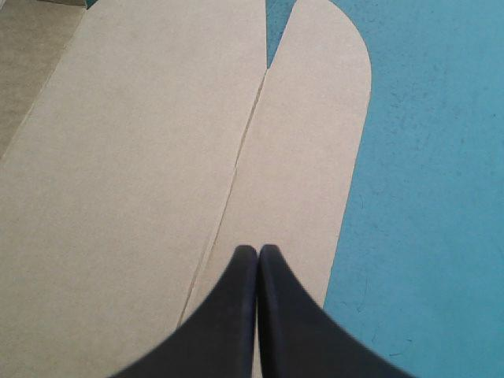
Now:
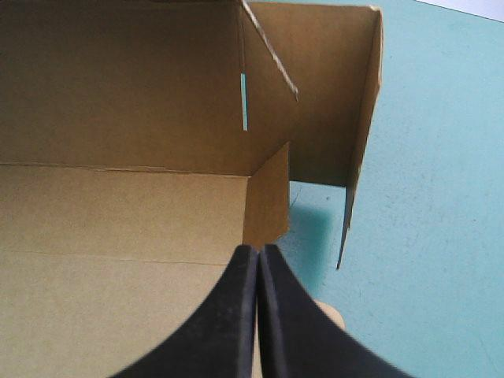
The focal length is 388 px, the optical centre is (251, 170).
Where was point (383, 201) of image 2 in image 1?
[389, 100]
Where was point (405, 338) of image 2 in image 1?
[413, 249]
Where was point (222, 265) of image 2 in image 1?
[202, 183]
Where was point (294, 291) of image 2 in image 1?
on the gripper
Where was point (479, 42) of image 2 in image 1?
out of view
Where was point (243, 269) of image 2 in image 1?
on the gripper
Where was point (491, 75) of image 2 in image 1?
out of view
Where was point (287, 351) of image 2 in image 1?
on the gripper
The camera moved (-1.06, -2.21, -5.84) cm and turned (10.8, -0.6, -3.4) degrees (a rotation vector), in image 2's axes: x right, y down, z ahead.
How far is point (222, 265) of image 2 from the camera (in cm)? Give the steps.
Same point in image 1: (202, 183)
Lens distortion: small
With the camera's turn undone = (202, 183) rotated by (-10.8, 0.6, 3.4) degrees = (202, 255)
Shift in x = 202 - 222 = -20 px
Pixels from centre = 202 - 251 = -49 px
Depth = (focal length * move right - pixels from centre * move ahead) / shift = (388 * (-1.06) - (-49) * (-5.84)) / (-20) = (-411.28 - 286.16) / (-20) = -697.44 / (-20) = 34.9 cm
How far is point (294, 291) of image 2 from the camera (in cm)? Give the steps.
Same point in image 1: it moves with the camera, so can't triangulate
Depth by eye: about 9.0 cm
